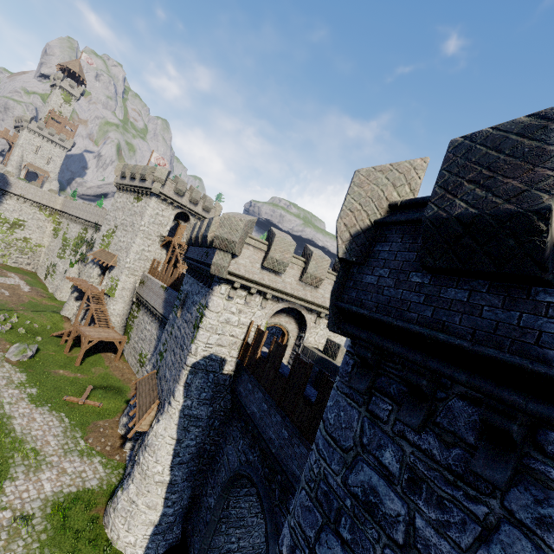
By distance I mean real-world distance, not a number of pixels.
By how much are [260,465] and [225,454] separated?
3.66 m

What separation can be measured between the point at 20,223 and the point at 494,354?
232 feet

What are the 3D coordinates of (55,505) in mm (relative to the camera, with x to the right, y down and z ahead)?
(-11384, 11740, 14258)

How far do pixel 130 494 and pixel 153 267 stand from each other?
27.9m

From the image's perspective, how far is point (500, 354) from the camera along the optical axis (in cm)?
293

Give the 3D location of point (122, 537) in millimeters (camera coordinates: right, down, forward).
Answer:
(-7448, 12580, 13352)

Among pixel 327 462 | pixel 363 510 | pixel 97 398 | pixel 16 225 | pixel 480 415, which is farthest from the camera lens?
pixel 16 225

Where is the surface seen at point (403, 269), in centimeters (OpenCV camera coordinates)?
(200, -12, 438)

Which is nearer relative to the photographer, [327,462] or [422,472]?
[422,472]

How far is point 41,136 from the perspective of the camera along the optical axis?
7644cm

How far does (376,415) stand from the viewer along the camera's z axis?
4477 millimetres

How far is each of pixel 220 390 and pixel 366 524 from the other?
40.6 feet

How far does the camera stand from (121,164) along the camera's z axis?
39562 mm

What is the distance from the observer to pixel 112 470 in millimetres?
17531

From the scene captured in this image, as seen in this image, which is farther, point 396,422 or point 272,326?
point 272,326

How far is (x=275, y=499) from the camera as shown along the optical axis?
10.4m

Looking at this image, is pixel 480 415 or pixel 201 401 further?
pixel 201 401

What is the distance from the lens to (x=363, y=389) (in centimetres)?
463

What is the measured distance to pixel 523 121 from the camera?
307 cm

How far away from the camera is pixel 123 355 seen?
33500mm

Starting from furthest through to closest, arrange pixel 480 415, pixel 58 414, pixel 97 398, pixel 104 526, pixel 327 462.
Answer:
pixel 97 398 → pixel 58 414 → pixel 104 526 → pixel 327 462 → pixel 480 415

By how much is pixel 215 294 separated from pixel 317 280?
5.88 m

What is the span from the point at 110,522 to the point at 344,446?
16024 mm
